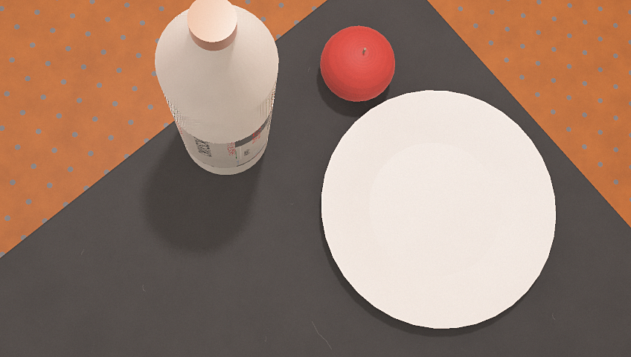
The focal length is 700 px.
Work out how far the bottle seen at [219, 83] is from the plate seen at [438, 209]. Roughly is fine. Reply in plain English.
Measured point to point, the bottle seen at [219, 83] and the plate seen at [438, 209] are 345 mm apart.

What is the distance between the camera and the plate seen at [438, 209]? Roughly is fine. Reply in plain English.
The distance from the camera to the plate seen at [438, 209] is 732 mm.

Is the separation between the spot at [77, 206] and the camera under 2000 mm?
Yes

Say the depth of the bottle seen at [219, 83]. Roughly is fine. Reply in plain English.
In camera coordinates, the bottle seen at [219, 83] has a depth of 463 mm.

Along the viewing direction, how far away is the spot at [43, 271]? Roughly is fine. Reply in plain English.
The depth of the spot at [43, 271] is 686 mm.

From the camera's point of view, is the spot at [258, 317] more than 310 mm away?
Yes

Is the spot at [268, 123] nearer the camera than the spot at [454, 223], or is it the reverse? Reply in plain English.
Of the spot at [268, 123] and the spot at [454, 223], the camera is closer to the spot at [268, 123].

